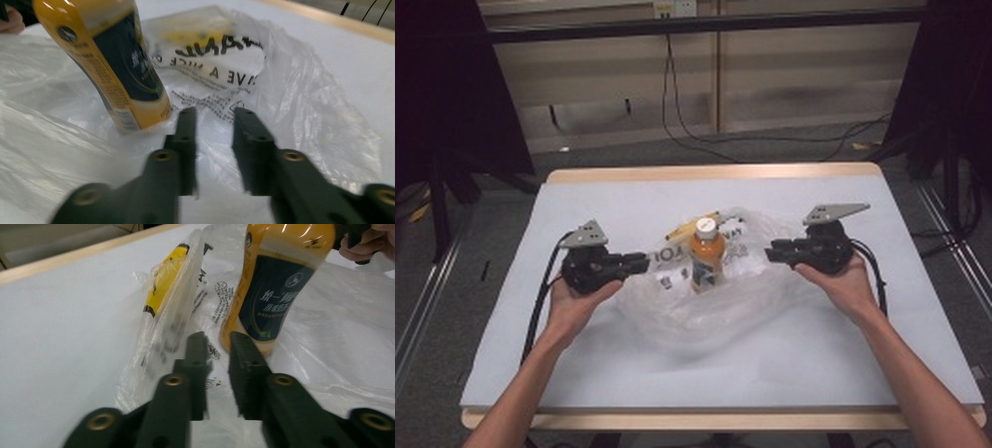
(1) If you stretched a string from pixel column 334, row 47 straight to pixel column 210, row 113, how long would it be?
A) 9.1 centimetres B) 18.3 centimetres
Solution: B
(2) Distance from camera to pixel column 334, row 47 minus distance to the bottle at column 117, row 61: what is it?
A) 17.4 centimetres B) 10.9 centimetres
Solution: B
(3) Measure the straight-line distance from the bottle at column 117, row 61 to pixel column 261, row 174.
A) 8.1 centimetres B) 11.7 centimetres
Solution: B
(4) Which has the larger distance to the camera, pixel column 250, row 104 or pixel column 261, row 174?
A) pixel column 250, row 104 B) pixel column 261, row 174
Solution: A
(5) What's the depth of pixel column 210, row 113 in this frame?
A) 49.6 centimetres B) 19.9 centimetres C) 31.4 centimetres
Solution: B
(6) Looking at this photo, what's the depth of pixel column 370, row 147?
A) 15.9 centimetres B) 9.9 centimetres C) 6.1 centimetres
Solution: A
